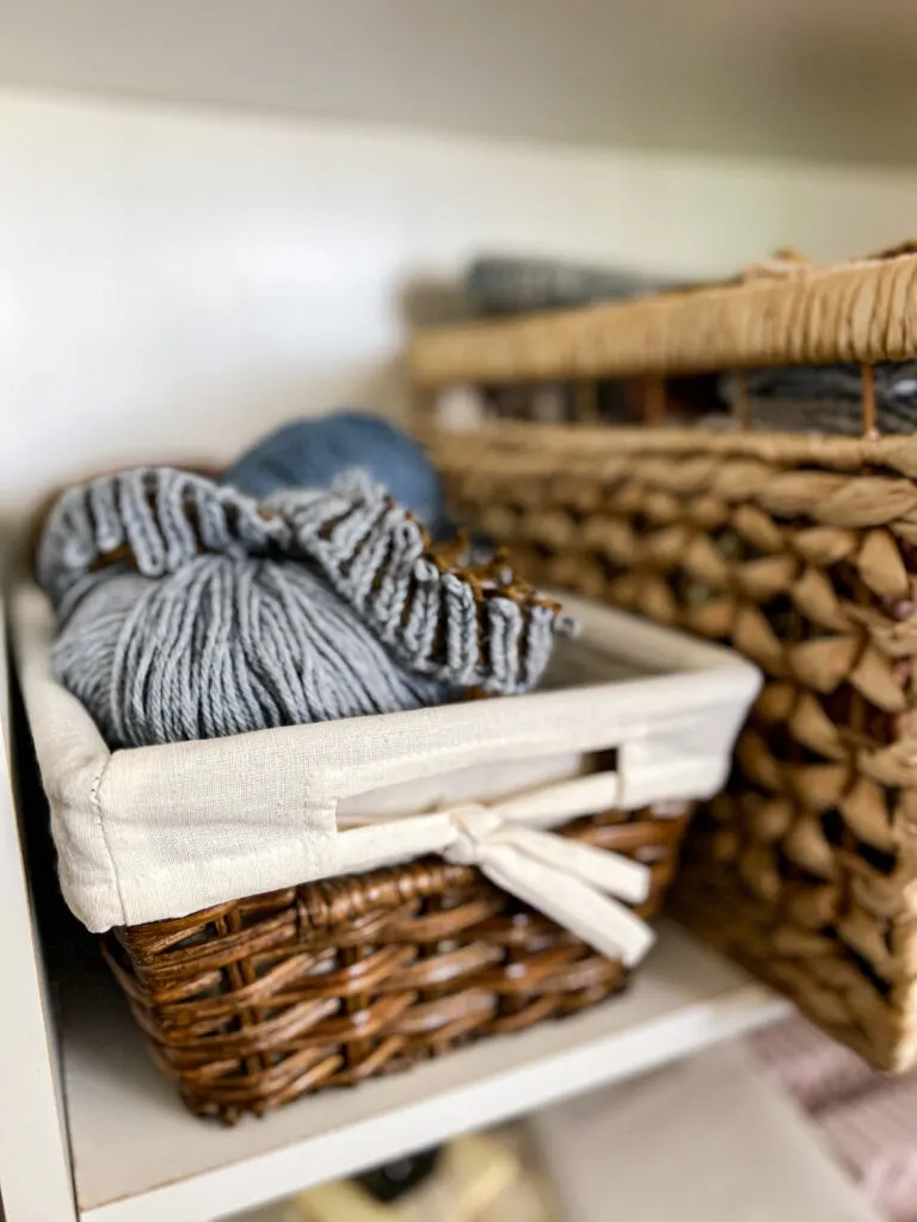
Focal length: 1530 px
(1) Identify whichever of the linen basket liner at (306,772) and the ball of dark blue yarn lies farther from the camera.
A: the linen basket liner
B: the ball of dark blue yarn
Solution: B
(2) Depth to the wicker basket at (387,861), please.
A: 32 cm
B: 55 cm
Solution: B
